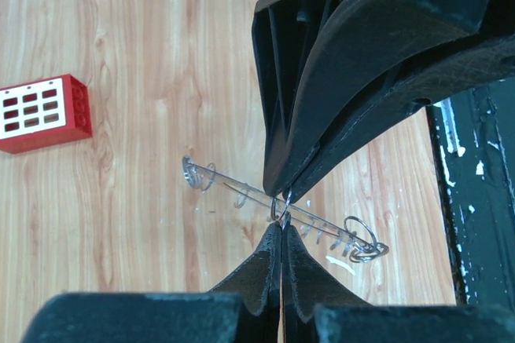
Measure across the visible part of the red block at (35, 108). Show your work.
Actual size ≈ 6.9 cm
Edges: (30, 83), (43, 146)
Size in pixels = √((43 - 30)² + (146 - 83)²) = 64 px
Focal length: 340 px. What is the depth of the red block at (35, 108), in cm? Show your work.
Depth = focal length · actual size / size in pixels = 340 · 6.9 / 64 = 36.7 cm
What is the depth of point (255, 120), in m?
0.380
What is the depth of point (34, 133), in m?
0.356
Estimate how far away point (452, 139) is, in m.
0.366
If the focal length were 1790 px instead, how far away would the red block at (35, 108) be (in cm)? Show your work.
Depth = focal length · actual size / size in pixels = 1790 · 6.9 / 64 = 193.0 cm
